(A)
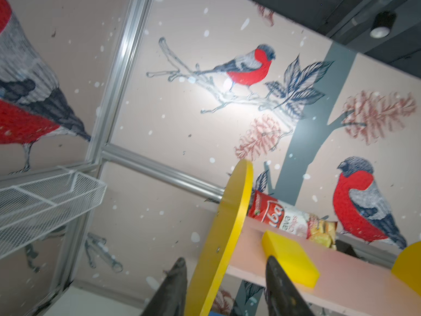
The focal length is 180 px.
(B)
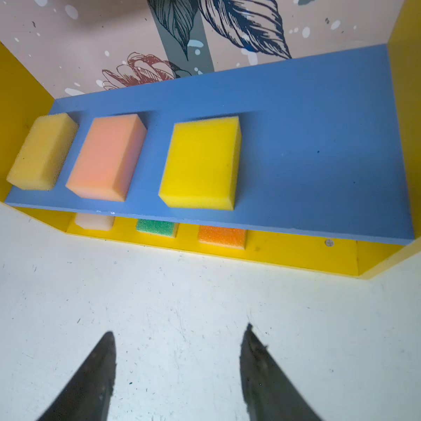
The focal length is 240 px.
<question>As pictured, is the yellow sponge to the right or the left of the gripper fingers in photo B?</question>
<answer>left</answer>
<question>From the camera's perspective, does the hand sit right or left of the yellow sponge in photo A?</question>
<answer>left</answer>
